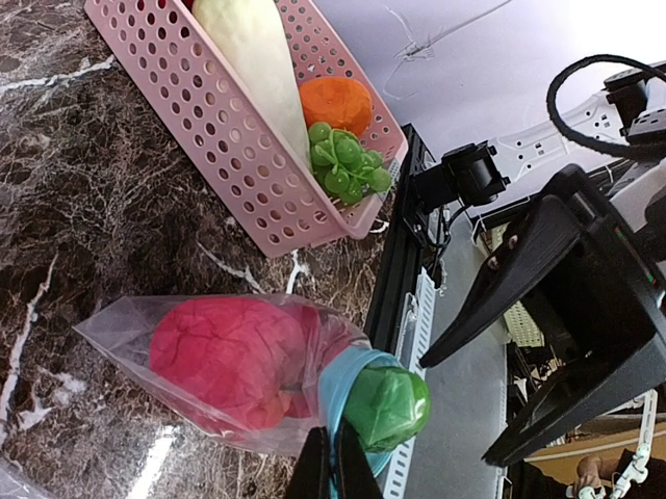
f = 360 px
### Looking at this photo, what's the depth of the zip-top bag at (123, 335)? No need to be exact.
167 millimetres.

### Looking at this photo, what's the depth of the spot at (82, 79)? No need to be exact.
189 millimetres.

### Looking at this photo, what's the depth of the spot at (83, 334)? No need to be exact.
156 millimetres.

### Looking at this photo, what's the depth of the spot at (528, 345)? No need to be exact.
784 millimetres.

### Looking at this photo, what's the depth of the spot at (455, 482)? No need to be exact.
388 millimetres.

